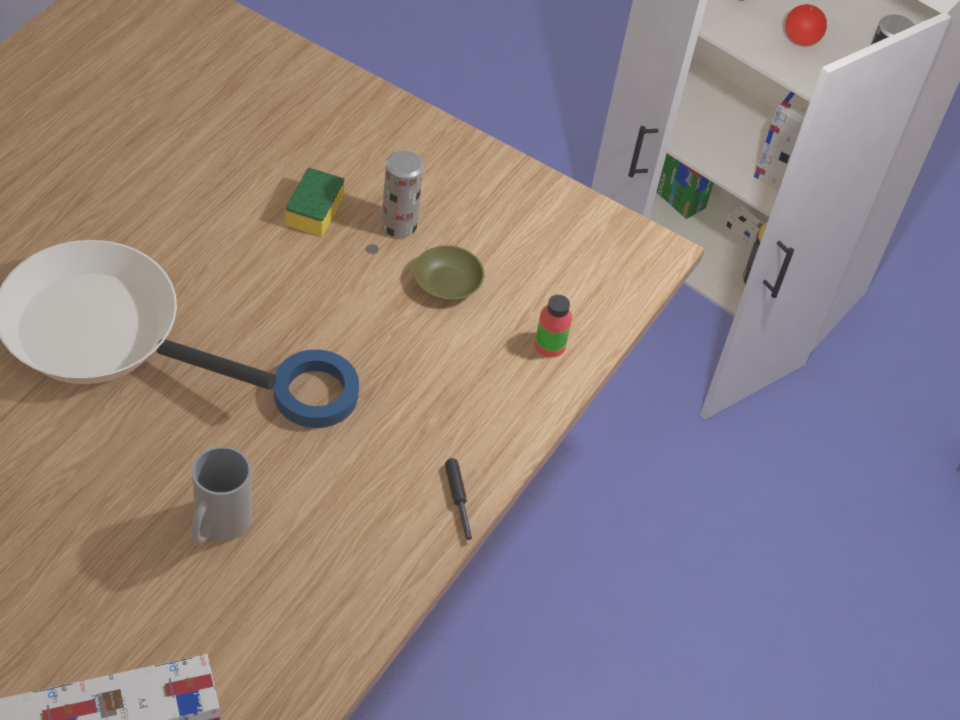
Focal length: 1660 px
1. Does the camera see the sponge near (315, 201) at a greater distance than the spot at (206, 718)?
yes
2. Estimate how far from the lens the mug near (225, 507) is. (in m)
2.03 m
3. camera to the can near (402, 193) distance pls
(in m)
2.35 m
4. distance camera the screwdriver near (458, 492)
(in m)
2.15 m
